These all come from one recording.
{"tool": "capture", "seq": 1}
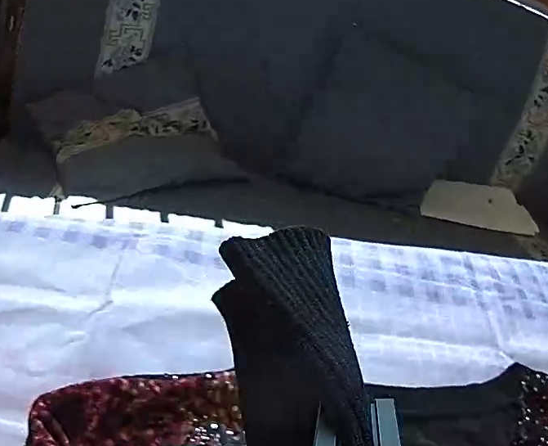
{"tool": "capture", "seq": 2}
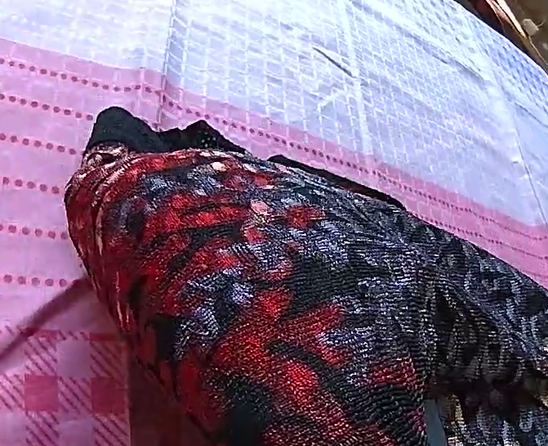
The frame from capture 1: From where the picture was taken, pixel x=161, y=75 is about 107.1 centimetres away.
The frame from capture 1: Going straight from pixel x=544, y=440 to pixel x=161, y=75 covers 101.4 centimetres.
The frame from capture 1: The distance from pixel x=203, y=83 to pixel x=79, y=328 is 86.8 centimetres.
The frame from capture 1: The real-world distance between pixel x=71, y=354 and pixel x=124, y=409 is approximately 6.0 centimetres.
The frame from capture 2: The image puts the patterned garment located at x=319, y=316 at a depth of 8.7 centimetres.
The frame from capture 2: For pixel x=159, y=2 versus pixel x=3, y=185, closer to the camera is pixel x=3, y=185.
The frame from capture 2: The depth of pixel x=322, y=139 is 30.9 centimetres.
